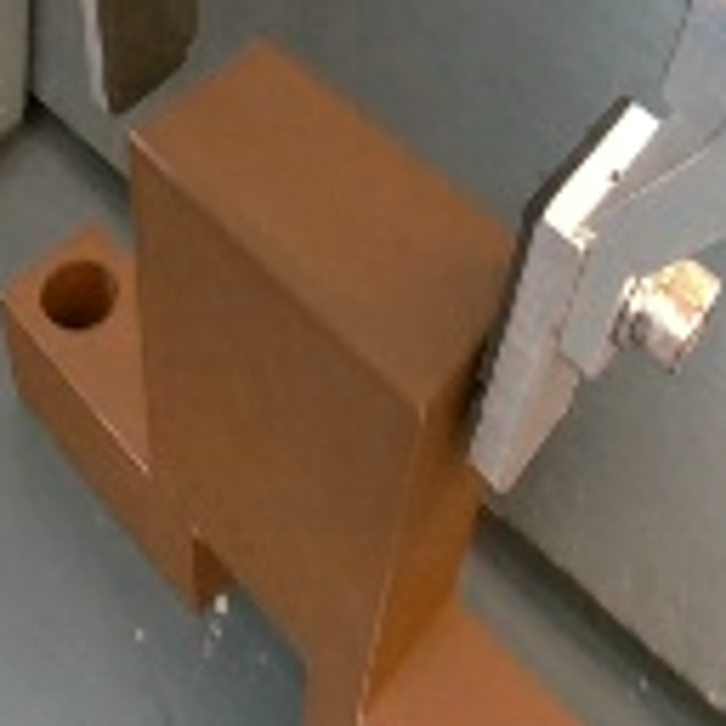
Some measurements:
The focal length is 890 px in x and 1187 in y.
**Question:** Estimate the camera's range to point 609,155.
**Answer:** 11.9 cm

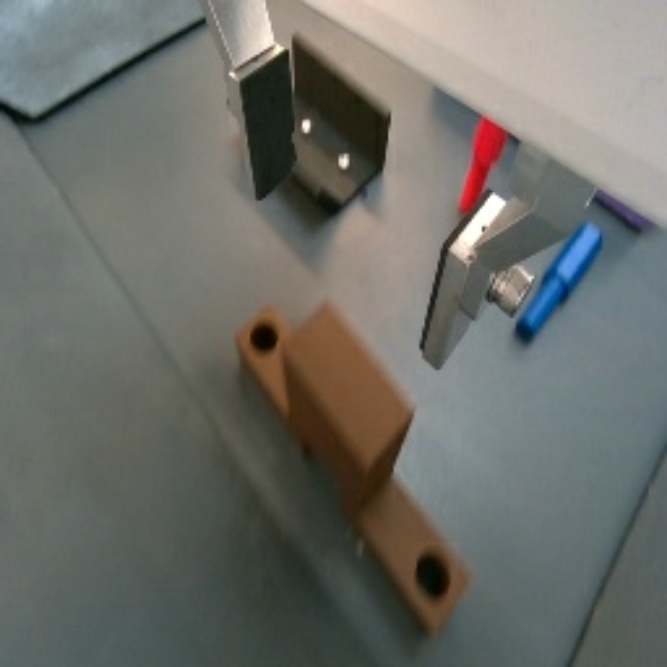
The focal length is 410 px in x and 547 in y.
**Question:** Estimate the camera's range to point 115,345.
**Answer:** 26.9 cm

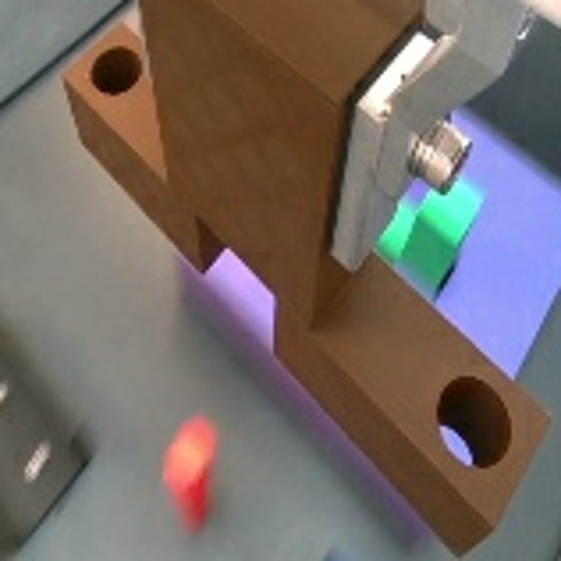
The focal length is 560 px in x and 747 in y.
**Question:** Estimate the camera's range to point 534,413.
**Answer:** 15.1 cm

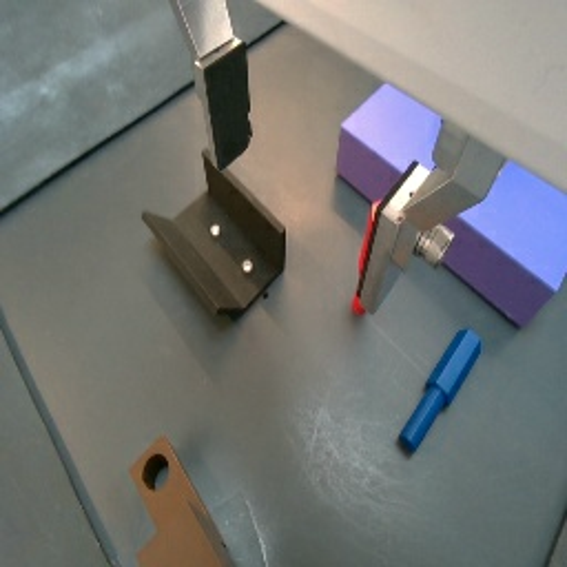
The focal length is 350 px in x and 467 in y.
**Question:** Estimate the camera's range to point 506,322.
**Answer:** 33.4 cm

